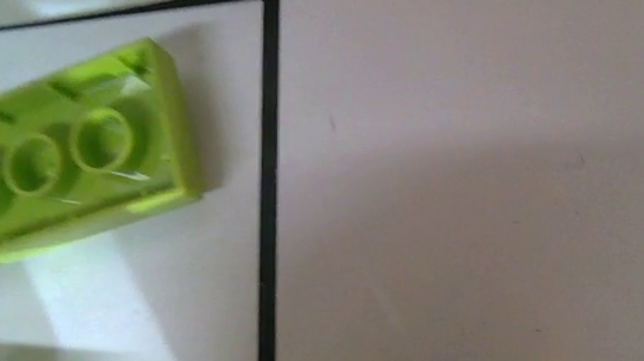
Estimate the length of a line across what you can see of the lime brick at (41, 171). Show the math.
Physical size ≈ 3.2 cm
Edge pixels: (15, 89), (65, 241)
Apparent size = √((65 − 15)² + (241 − 89)²) = 160 px
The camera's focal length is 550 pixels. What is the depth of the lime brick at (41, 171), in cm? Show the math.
Distance from the camera = focal length × physical size ÷ apparent size = 550 × 3.2 ÷ 160 = 11.0 cm
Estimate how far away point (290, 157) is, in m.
0.111
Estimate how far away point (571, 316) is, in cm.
9.8
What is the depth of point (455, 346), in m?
0.102
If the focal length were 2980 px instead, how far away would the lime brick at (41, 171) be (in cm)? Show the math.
Distance from the camera = focal length × physical size ÷ apparent size = 2980 × 3.2 ÷ 160 = 59.6 cm
